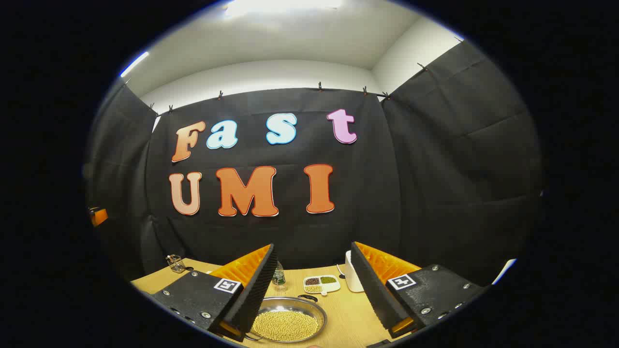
Camera distance of the bottle at (278, 275)?
[A] 0.233 m [B] 0.489 m
=> B
The white appliance at (352, 278) — depth?
[A] 0.438 m [B] 0.222 m
=> A
Determine whether pixel (375, 258) or pixel (272, 79) is closer to the camera.
[A] pixel (272, 79) [B] pixel (375, 258)
=> B
What's the depth to pixel (433, 190)?
[A] 0.320 m [B] 0.654 m [C] 1.337 m
=> B
